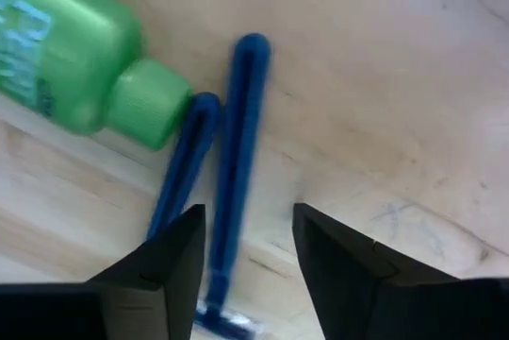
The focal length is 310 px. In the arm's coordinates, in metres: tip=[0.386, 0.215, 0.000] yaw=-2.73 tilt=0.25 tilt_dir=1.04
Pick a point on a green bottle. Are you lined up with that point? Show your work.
Green bottle: at (53, 50)
Going straight down, the gripper lands at: (257, 215)
Error right in the picture ≈ -0.046 m
Error up in the picture ≈ 0.058 m
Picture right, in the arm's axes = (cos(yaw), sin(yaw)) = (cos(-2.73), sin(-2.73)) = (-0.916, -0.400)
Picture up, in the arm's axes = (-sin(yaw), cos(yaw)) = (0.400, -0.916)
Move = error right × picture right + error up × picture up = -0.046 × (-0.916, -0.400) + 0.058 × (0.400, -0.916) = (0.065, -0.035) m
Goal = tip + move = (0.386, 0.215) + (0.065, -0.035) = (0.451, 0.180) m
Length of the move = √(0.065² + (-0.035)²) = 0.074 m
Lined up (within 0.02 m)? 0.074 ≥ 0.02, so no
